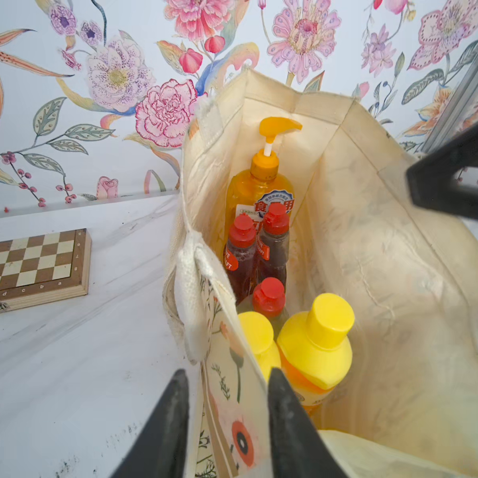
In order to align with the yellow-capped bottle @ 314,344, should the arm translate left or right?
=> Hmm, right.
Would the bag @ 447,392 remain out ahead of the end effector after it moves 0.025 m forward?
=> yes
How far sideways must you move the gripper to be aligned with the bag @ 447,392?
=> Something like 14.5 cm to the right.
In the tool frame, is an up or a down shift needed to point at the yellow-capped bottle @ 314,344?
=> Shift down.
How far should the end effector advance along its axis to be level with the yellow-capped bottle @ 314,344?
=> 6.0 cm ahead.
